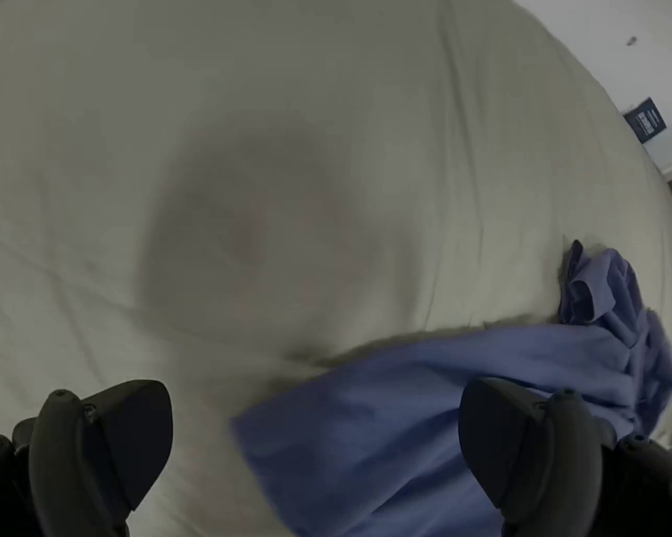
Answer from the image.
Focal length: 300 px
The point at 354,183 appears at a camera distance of 15.9 cm.
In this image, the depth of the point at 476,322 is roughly 17.5 cm.
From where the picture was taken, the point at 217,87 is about 14.1 cm away.
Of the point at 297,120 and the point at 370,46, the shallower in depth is the point at 297,120.
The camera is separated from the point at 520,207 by 20.6 cm.
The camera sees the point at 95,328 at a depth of 10.6 cm.
